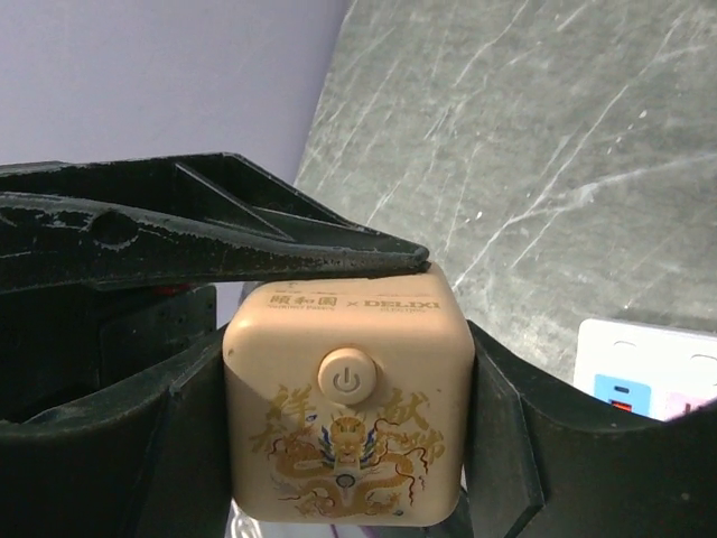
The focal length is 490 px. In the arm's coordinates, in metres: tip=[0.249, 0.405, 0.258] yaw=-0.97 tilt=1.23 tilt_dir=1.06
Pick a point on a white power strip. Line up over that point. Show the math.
White power strip: pixel (655, 370)
Going straight down, the gripper lands at: (357, 327)
Gap right in the image ≈ 0.000 m
Gap up in the image ≈ -0.023 m
Image right, in the arm's axes = (cos(yaw), sin(yaw)) = (cos(-0.97), sin(-0.97)) = (0.565, -0.825)
Image up, in the arm's axes = (-sin(yaw), cos(yaw)) = (0.825, 0.565)
Move = gap right × image right + gap up × image up = 0.000 × (0.565, -0.825) + (-0.023) × (0.825, 0.565) = (-0.019, -0.013) m
Goal = tip + move = (0.249, 0.405) + (-0.019, -0.013) = (0.230, 0.392) m
Distance to move = √((-0.019)² + (-0.013)²) = 0.023 m
Lined up before moving (within 0.02 m)? 0.023 ≥ 0.02, so no
